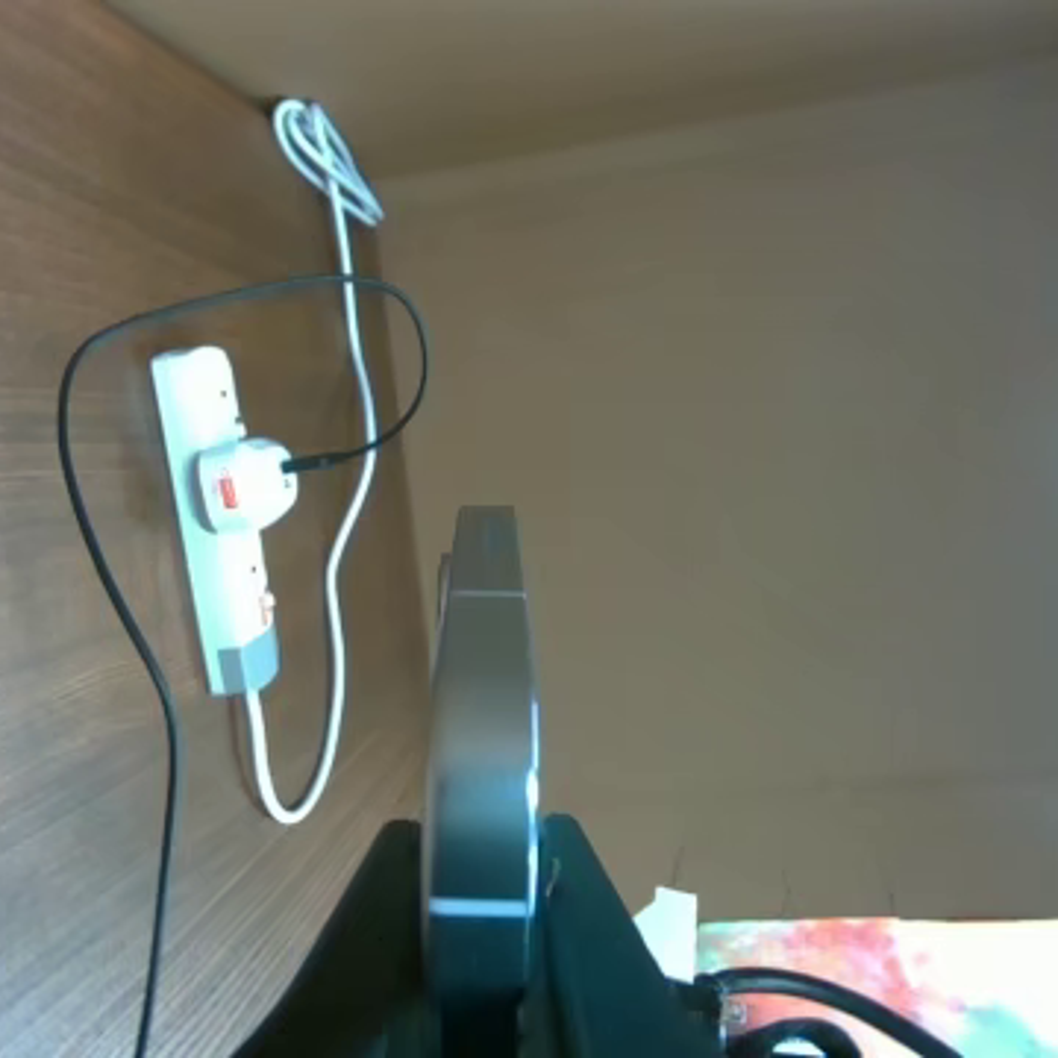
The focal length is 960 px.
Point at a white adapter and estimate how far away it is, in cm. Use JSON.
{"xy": [230, 483], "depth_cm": 51.7}
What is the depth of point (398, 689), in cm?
87.5
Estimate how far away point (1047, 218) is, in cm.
78.1
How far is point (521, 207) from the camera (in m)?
0.886
